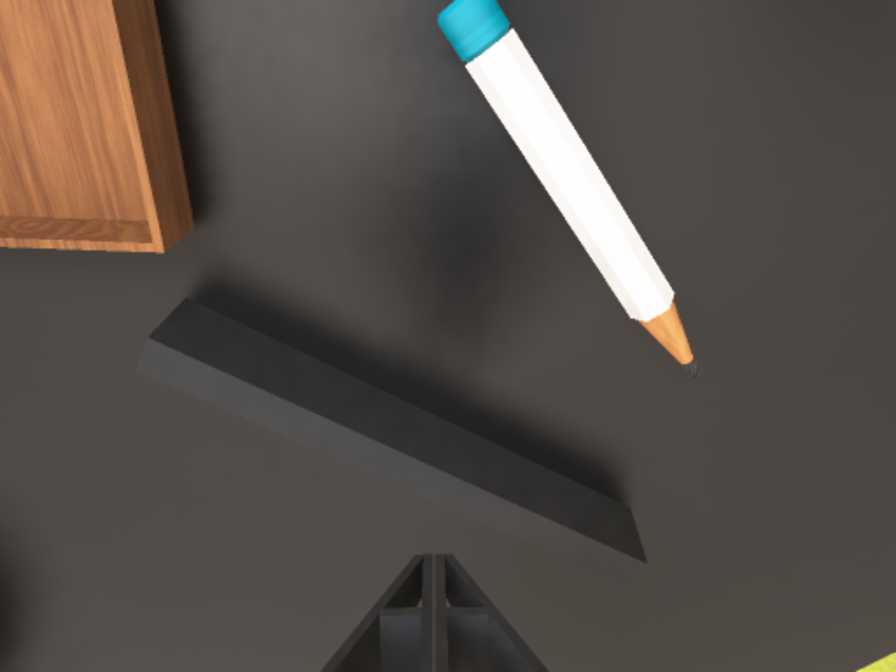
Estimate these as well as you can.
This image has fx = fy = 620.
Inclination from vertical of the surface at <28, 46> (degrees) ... 90°
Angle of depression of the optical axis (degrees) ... 61°
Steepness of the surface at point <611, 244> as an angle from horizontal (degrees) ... 1°
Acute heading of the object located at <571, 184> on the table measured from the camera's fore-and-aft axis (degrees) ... 40°
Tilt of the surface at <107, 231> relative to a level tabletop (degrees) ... 90°
